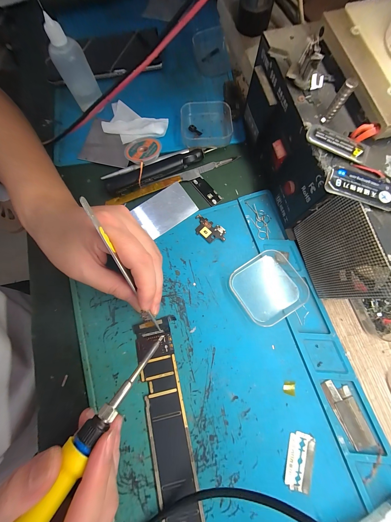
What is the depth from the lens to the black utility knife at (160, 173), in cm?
22.8
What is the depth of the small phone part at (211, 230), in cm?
21.7
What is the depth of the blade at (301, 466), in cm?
16.6
